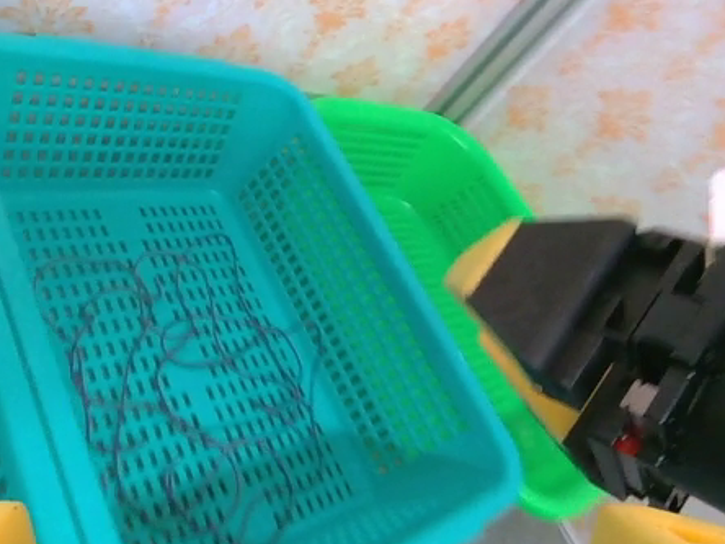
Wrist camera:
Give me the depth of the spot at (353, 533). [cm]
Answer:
36.3 cm
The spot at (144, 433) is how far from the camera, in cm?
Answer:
37.3 cm
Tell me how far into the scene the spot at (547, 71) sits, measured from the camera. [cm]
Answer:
64.6 cm
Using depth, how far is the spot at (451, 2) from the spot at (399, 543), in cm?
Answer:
46.0 cm
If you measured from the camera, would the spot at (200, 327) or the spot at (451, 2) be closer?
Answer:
the spot at (200, 327)
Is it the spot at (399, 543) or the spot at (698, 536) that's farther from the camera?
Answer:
the spot at (399, 543)
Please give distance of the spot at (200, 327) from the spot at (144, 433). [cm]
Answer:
9.2 cm
